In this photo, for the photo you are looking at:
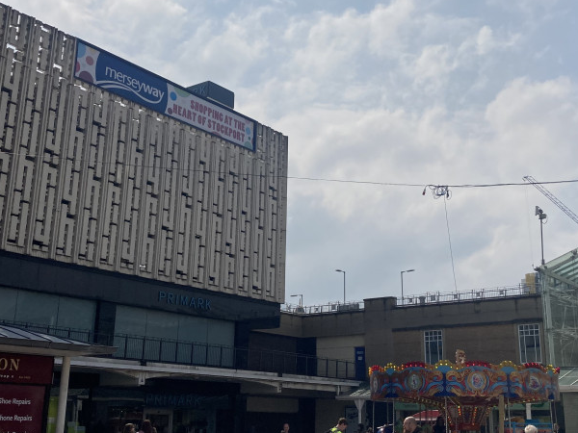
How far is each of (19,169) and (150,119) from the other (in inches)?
279

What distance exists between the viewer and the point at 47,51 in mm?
29248

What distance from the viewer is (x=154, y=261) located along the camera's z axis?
32816mm

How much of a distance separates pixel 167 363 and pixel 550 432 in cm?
1442

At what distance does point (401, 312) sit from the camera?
4194 centimetres

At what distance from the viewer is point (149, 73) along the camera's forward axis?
110 ft

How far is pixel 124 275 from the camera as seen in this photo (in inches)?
1233

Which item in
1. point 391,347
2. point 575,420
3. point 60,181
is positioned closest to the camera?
point 60,181

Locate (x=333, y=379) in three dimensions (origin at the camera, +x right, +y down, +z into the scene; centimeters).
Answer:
(232, 835, 3920)

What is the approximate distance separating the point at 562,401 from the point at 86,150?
24.0 meters

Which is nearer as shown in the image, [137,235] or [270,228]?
[137,235]

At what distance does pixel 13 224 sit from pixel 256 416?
54.8 ft

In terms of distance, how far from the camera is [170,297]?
33350 mm

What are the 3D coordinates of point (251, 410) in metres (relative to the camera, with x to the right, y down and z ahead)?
(-1.80, 9.51, 37.83)

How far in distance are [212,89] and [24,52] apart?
13.2 metres

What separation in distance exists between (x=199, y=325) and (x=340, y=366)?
35.6 feet

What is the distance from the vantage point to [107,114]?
3129 cm

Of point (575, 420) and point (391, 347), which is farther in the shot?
point (391, 347)

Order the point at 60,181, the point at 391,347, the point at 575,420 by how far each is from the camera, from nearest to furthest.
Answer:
the point at 60,181, the point at 575,420, the point at 391,347

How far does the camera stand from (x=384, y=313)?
42.5m

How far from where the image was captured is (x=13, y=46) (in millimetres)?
28071

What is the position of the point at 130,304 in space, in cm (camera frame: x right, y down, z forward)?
(-646, 358, 3149)
